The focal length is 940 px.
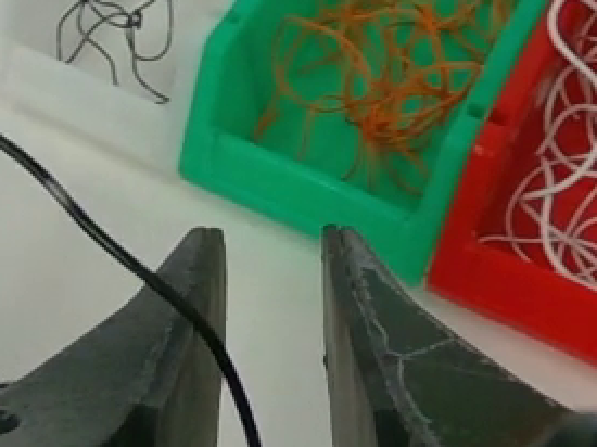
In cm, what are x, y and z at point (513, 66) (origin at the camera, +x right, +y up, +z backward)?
(8.6, 6.3, -37.4)

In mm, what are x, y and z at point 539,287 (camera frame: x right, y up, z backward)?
(92, -24, -367)

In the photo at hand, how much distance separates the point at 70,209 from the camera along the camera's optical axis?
1.476 ft

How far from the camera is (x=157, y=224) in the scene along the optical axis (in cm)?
44.5

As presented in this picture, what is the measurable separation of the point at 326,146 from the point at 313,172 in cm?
5.0

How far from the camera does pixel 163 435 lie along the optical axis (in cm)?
7.3

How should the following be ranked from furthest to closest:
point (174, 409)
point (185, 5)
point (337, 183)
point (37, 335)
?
point (185, 5), point (37, 335), point (337, 183), point (174, 409)

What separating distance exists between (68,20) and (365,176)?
0.559 ft

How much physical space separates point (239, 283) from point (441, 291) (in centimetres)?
9.3

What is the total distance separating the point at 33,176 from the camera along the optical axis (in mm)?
463

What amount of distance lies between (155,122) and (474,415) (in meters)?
0.360

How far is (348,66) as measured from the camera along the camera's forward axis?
1.526ft

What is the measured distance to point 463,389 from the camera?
0.084 m

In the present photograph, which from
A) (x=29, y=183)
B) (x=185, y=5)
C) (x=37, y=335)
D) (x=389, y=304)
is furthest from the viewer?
(x=185, y=5)

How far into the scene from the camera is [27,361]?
1.375 feet

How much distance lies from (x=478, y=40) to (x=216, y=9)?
12.5cm

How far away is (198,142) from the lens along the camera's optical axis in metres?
0.412

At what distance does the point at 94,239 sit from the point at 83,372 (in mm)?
362

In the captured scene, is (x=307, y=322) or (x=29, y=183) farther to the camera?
(x=29, y=183)

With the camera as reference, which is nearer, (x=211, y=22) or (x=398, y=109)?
(x=211, y=22)

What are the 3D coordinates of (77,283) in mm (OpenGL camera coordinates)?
(-102, -27, -434)

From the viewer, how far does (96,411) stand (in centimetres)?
7.8

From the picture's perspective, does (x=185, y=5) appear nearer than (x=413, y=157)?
No
